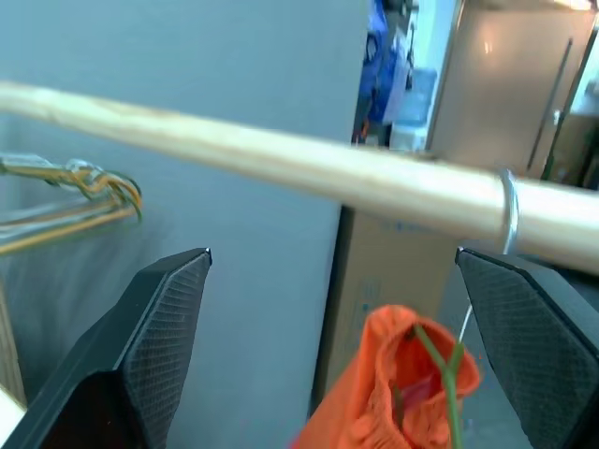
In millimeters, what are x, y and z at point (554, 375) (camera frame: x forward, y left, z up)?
(68, -48, -28)

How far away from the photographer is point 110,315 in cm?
6.8

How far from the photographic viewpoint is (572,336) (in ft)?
0.21

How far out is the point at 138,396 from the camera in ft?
0.21

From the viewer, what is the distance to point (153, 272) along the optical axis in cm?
8.1

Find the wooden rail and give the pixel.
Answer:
[281,169]

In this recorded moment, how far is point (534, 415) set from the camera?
7.4 centimetres

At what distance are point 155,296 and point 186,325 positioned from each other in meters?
0.02

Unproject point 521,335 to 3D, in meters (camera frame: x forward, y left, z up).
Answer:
(0.077, -0.048, -0.024)

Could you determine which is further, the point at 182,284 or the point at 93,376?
the point at 182,284

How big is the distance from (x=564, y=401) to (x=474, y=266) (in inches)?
1.48

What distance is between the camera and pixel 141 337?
6.5 cm

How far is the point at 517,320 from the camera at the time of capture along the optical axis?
0.258 ft

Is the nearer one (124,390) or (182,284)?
(124,390)

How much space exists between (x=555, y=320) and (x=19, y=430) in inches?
3.62

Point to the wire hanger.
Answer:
[511, 208]

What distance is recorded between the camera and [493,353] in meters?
0.09
